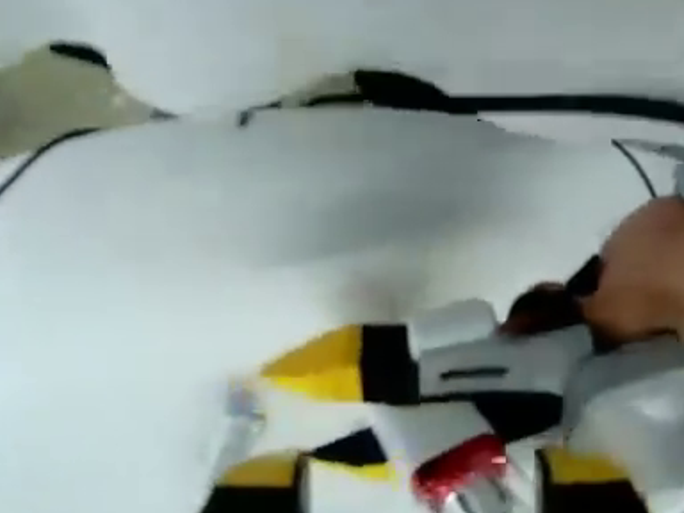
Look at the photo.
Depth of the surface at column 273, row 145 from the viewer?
0.198 metres
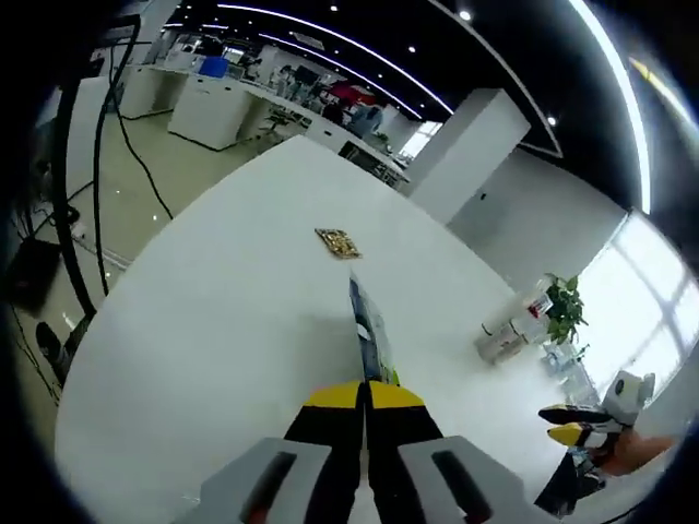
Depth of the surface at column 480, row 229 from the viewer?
3.008 metres
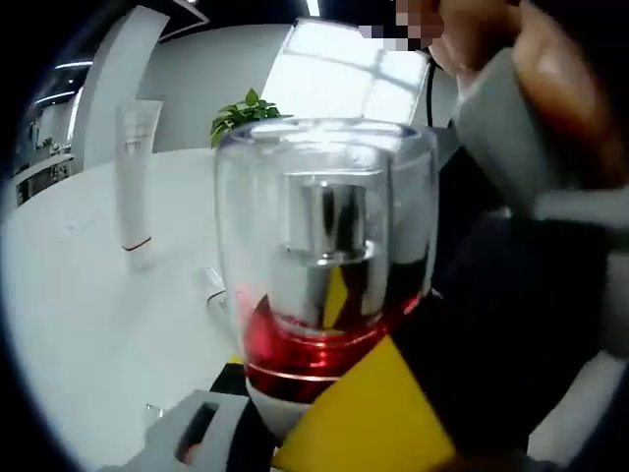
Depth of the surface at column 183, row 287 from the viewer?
0.186 metres
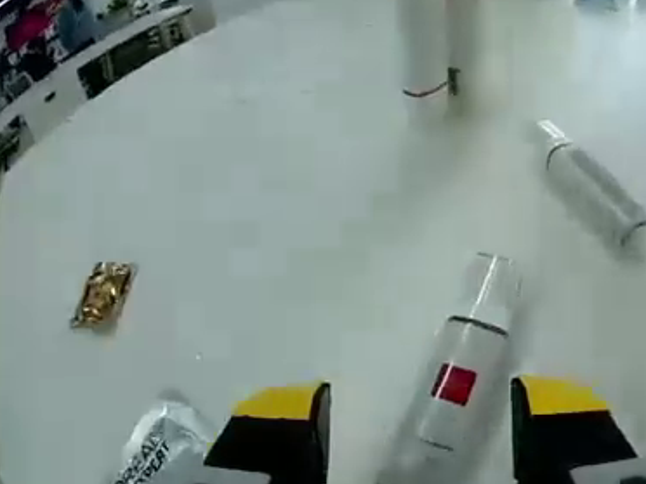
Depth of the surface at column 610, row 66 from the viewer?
0.330 metres
